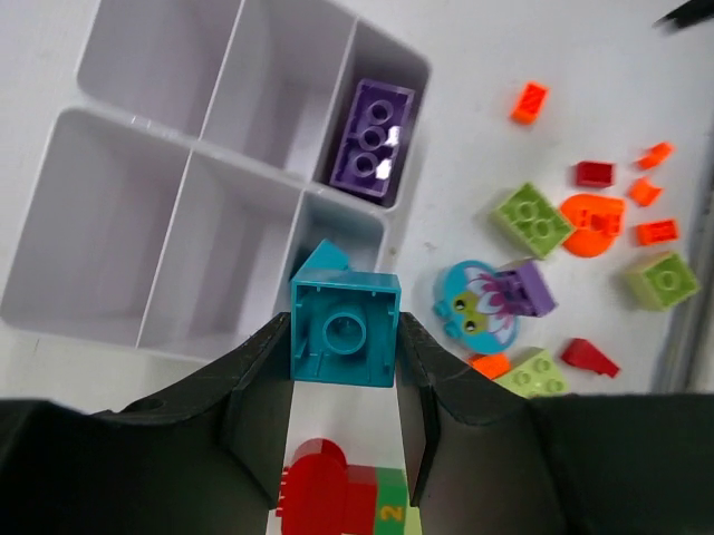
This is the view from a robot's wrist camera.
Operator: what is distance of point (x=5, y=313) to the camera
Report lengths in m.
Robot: ~0.169 meters
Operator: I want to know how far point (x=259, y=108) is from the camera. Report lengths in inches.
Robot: ~10.6 inches
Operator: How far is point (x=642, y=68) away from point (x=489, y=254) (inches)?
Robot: ~7.4 inches
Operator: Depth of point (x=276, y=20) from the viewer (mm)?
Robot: ~244 millimeters
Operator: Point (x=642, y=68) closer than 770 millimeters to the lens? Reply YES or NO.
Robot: YES
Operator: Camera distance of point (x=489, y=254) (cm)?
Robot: ~31.5 centimeters
